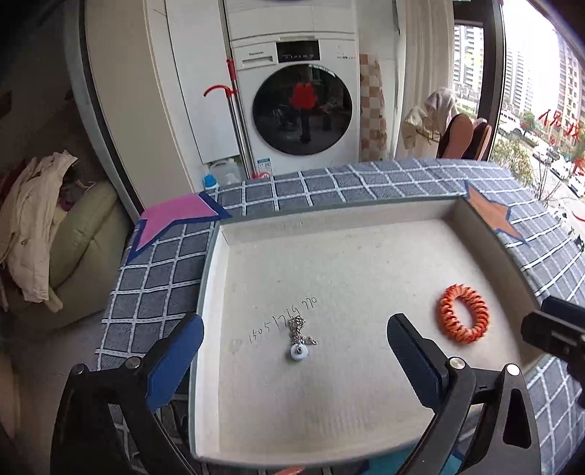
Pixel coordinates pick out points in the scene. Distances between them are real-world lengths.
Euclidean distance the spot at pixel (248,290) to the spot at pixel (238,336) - 4.5 centimetres
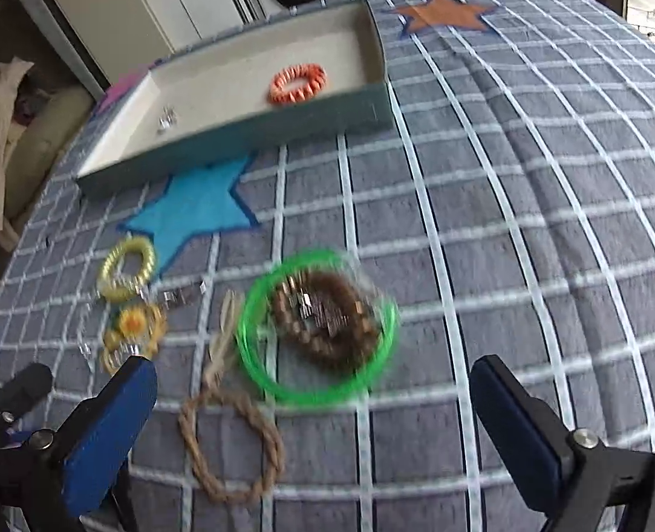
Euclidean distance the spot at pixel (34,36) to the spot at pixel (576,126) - 149.2 centimetres
